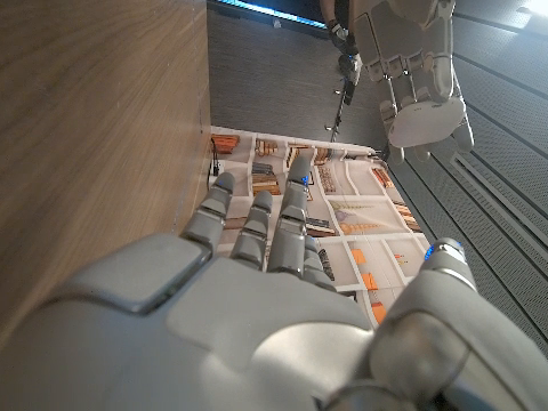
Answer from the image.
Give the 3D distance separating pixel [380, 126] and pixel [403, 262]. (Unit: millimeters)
1766 millimeters
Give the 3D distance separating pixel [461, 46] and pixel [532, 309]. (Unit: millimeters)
1557 millimeters
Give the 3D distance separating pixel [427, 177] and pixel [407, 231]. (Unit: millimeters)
1181 millimeters
